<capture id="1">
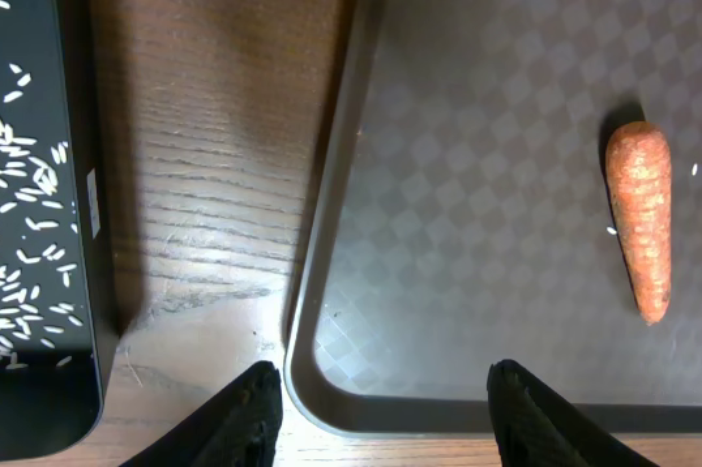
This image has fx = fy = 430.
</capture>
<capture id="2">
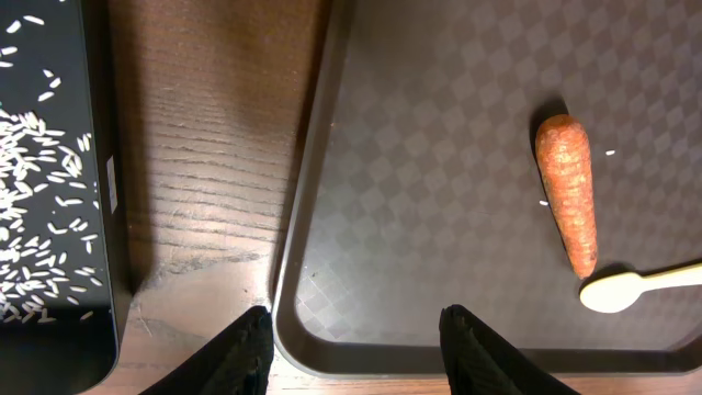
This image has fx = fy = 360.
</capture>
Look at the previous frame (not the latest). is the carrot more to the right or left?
Right.
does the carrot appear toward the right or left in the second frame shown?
Right.
